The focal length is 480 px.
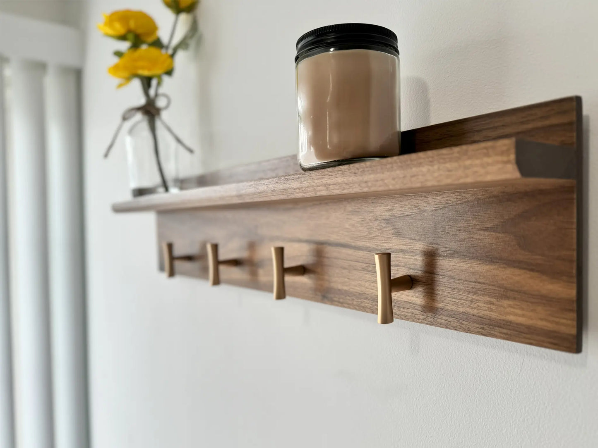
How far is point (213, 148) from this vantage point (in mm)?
727

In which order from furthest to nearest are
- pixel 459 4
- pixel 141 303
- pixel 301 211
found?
pixel 141 303, pixel 301 211, pixel 459 4

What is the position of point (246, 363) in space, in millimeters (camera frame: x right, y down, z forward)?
(-74, 196, 668)

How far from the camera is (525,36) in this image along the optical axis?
1.17ft

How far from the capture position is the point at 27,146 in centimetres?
113

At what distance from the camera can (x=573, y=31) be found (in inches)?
13.0

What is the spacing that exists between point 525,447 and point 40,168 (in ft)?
3.78

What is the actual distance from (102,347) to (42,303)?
0.19 metres

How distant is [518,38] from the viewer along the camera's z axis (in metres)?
0.36

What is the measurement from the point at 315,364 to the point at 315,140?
11.5 inches

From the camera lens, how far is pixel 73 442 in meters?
1.17

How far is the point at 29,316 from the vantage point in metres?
1.14

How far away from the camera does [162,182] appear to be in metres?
0.74

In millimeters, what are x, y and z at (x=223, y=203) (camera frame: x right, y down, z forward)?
(-74, -20, 470)

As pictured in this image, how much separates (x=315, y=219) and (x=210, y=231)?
0.24 meters

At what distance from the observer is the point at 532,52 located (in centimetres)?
35

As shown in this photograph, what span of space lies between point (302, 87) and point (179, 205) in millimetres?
238

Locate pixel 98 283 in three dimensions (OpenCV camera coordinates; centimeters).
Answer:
(-47, 14, 113)

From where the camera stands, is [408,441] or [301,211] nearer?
[408,441]

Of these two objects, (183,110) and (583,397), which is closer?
(583,397)

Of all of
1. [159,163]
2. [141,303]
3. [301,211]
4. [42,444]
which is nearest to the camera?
[301,211]

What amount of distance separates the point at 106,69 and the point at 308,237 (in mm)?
759

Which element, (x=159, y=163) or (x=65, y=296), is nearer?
(x=159, y=163)
